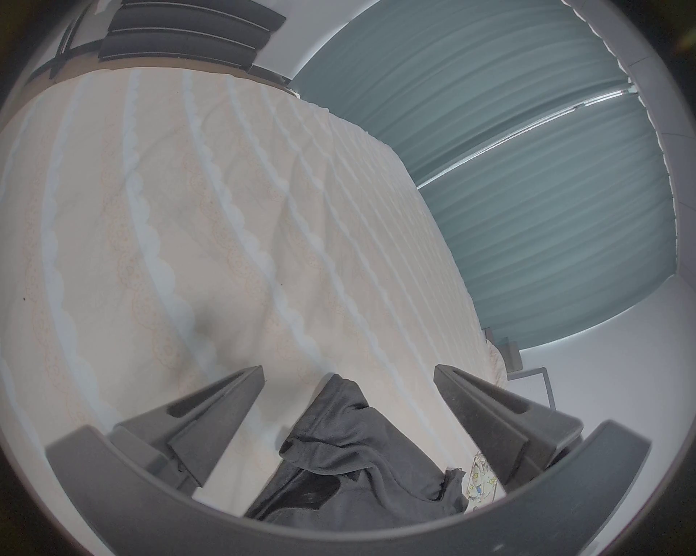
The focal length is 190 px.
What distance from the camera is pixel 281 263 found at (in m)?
0.173

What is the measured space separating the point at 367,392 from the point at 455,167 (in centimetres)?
146.2

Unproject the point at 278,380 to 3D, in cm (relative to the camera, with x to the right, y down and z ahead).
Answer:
(-5.4, 8.1, 13.2)

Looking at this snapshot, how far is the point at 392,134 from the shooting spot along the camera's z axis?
1.181 meters

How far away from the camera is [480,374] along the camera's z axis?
0.720 m

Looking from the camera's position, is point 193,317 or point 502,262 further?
point 502,262

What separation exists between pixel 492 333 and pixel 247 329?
2070 mm

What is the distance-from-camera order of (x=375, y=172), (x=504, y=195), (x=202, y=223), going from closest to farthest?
(x=202, y=223) < (x=375, y=172) < (x=504, y=195)

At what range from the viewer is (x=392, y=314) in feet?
0.953

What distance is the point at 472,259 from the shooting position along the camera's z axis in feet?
4.283

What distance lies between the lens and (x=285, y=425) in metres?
0.120

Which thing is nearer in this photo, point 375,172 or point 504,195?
point 375,172

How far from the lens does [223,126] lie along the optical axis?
0.163m

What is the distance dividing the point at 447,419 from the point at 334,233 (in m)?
0.453

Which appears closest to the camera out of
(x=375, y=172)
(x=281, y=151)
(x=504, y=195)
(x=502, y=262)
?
(x=281, y=151)

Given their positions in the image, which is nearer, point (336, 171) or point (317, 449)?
point (317, 449)

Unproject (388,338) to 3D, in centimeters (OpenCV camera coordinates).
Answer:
(5.8, 8.7, 25.9)

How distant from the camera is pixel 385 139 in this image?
1.221 meters

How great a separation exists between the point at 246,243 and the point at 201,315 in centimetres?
7.3

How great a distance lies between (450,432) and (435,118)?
5.438 ft

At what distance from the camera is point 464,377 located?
69 mm

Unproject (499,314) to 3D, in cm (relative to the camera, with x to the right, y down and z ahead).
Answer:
(134.8, 32.0, 137.6)

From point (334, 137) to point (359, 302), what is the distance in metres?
0.399
